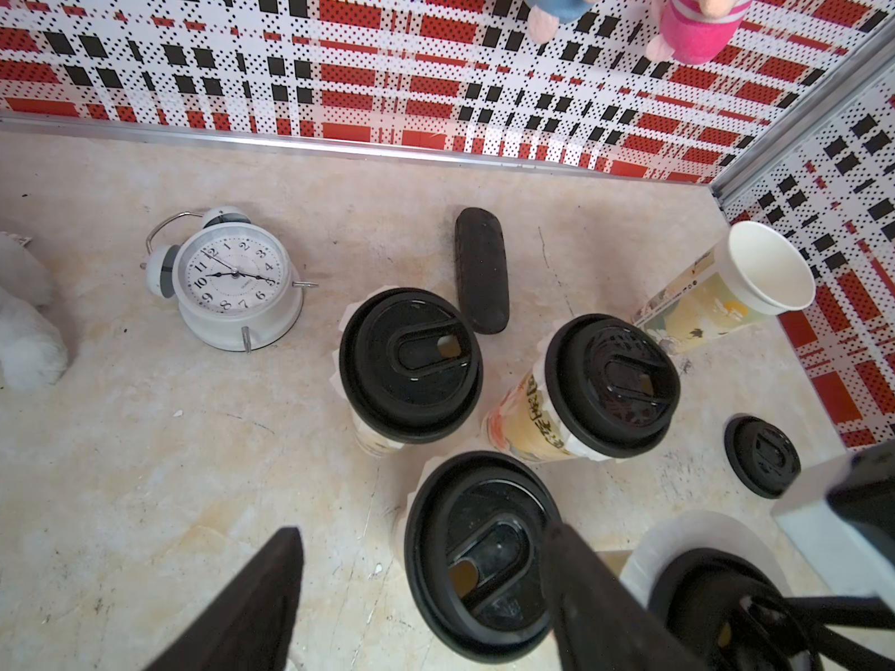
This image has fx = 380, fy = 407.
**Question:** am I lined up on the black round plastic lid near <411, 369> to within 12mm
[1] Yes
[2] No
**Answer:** 2

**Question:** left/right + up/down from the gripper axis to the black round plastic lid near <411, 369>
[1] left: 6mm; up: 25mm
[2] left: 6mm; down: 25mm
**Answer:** 2

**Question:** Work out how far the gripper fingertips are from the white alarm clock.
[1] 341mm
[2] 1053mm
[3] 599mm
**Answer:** 1

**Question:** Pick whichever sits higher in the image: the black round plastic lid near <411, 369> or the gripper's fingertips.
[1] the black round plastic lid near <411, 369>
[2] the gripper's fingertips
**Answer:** 1

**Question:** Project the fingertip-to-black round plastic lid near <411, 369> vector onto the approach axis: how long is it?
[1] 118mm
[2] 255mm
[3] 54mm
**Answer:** 1

